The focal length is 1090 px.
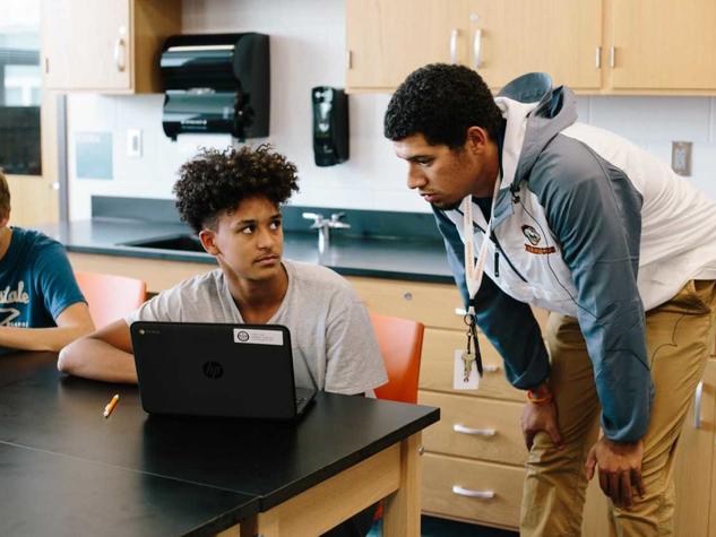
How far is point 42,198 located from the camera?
5.08 meters

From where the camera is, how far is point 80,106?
15.3 feet

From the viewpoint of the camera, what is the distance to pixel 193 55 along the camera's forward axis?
13.4 ft

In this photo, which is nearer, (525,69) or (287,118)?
(525,69)

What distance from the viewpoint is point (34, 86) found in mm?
5138

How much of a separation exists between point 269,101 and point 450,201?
219cm

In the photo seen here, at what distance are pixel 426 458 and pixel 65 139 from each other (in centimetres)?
229

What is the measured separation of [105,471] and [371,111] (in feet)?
8.36

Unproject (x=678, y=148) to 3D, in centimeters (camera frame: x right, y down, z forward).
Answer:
(103, -39, 352)

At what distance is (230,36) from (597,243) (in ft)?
7.88

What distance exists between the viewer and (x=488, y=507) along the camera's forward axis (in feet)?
11.1

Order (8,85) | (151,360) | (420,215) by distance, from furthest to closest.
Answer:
(8,85), (420,215), (151,360)

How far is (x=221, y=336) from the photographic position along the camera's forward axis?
6.14 ft

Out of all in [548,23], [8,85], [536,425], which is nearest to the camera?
[536,425]

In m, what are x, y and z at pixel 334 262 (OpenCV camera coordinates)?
(-0.08, -0.02, 3.51)

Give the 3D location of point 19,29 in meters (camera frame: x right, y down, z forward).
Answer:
(-1.62, -1.14, 5.19)

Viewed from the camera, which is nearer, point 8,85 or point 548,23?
point 548,23

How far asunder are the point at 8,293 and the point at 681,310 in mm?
1606

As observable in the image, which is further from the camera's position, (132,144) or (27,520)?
(132,144)

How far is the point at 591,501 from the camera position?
3.21 metres

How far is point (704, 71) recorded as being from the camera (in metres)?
3.16

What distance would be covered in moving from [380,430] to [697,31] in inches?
73.9

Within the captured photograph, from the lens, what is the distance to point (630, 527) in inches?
90.5
